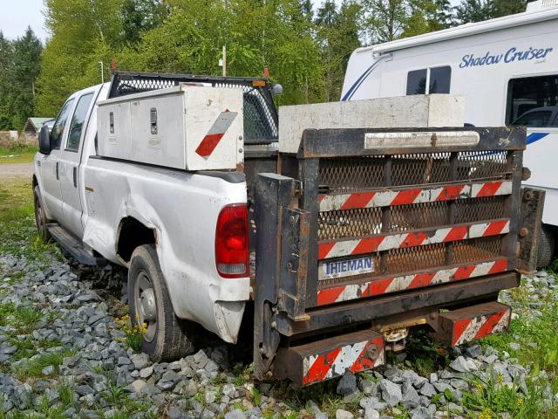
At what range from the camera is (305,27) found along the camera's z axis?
20844 millimetres

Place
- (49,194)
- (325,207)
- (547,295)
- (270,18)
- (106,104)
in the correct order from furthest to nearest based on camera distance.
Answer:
1. (270,18)
2. (49,194)
3. (547,295)
4. (106,104)
5. (325,207)

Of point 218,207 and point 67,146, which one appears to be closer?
point 218,207

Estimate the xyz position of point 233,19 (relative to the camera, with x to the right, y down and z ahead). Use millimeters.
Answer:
(-1628, -6743, 19156)

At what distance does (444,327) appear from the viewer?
10.8 feet

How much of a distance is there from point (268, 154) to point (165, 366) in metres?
1.73

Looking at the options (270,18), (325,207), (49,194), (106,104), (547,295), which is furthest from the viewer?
(270,18)

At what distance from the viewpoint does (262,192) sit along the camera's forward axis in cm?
287

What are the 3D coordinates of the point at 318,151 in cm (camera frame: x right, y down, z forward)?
(20, -30, 274)

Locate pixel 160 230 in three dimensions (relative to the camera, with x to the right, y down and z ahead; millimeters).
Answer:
(-774, 134, 3527)

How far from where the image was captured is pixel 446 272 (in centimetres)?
324

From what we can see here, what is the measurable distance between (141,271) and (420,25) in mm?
29768

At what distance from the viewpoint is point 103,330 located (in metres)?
4.38

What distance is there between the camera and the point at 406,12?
30.2 meters

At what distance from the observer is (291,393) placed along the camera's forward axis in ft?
11.3

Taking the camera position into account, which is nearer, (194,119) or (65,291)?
(194,119)

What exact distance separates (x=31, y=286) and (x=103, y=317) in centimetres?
144

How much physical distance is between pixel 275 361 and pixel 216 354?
1.03 metres

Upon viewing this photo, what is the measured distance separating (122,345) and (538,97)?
529 cm

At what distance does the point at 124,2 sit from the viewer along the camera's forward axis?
43.6 metres

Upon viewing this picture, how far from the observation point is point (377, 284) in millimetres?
2994

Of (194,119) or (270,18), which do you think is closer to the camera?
(194,119)

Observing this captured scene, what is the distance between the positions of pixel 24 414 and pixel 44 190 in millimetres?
4347
